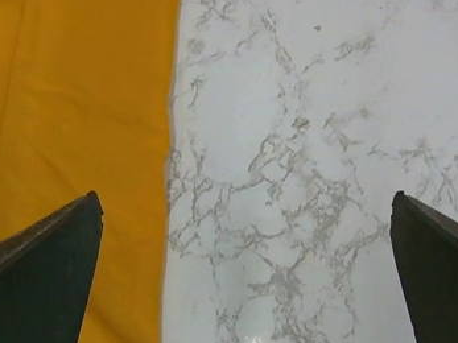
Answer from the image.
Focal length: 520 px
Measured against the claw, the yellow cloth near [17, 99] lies left.
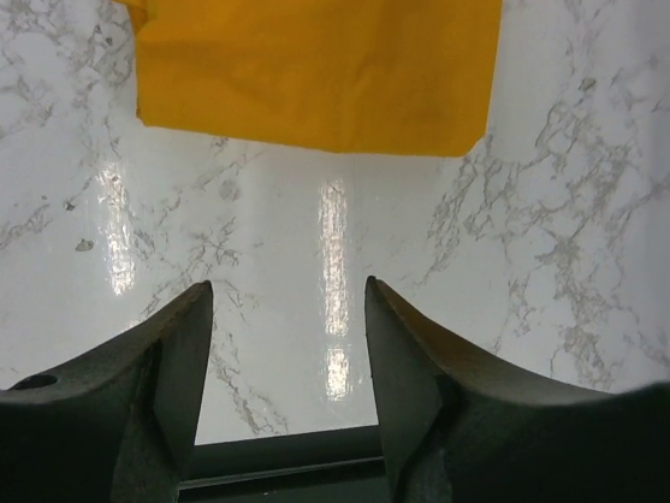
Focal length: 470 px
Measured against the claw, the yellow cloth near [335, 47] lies right.
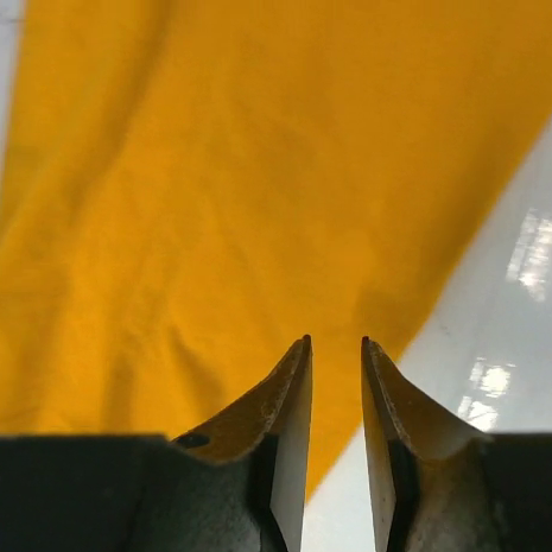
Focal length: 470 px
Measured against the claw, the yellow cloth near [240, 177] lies left.
